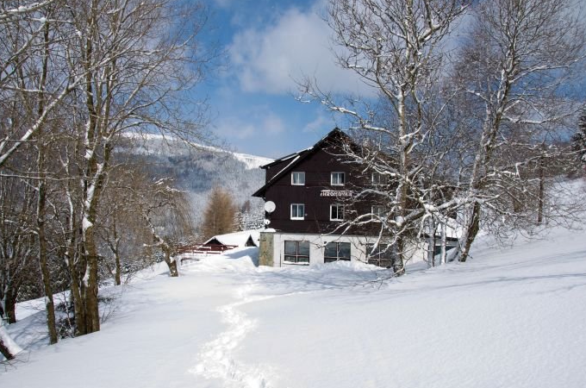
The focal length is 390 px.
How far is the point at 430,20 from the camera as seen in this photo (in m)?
11.2

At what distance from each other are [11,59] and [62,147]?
5016 mm

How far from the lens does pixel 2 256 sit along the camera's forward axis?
14.8 meters

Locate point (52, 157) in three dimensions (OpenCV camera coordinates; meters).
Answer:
(-5.73, -0.87, 9.23)

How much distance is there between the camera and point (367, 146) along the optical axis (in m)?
11.4

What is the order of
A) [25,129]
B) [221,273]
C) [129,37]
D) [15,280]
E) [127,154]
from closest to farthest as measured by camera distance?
1. [25,129]
2. [129,37]
3. [127,154]
4. [15,280]
5. [221,273]

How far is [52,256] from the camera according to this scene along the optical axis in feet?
49.2

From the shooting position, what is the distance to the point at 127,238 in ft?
68.5

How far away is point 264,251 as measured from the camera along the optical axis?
92.6 feet

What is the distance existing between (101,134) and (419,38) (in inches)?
354

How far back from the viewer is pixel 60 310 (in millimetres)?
14964

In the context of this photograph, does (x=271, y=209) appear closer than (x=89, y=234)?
No

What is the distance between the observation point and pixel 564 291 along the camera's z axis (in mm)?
5324

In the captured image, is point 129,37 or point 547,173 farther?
point 547,173

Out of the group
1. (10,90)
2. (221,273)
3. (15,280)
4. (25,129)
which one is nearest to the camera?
(10,90)

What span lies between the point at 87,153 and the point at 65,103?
8.39 ft

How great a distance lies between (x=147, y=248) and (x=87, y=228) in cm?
1168

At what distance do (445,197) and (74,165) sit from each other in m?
12.6

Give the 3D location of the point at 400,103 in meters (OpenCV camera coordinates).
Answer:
(3.15, -2.66, 11.41)

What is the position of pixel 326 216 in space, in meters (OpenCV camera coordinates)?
(2.40, 1.65, 28.05)

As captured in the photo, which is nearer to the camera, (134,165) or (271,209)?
(134,165)

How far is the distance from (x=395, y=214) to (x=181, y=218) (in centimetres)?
1239

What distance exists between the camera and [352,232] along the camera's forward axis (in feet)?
84.8
